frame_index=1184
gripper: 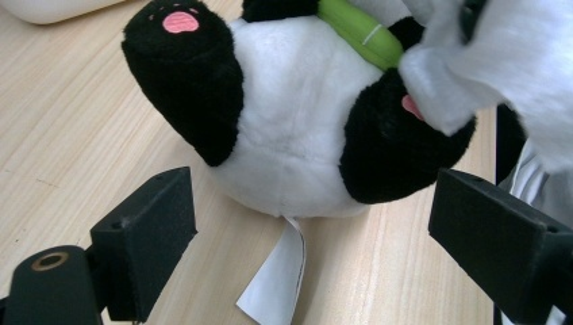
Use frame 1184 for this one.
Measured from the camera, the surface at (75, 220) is 207 millimetres away.
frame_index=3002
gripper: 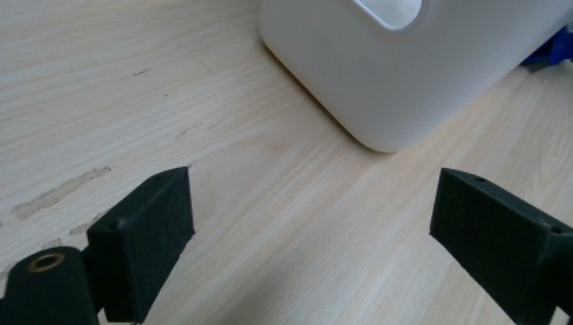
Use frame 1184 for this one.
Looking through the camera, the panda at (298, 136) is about 144 millimetres away.
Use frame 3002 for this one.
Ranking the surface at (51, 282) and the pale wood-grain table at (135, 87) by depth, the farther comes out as the pale wood-grain table at (135, 87).
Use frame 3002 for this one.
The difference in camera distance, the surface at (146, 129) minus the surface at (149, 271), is 115 millimetres.
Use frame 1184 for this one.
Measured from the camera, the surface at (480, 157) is 243 millimetres away.
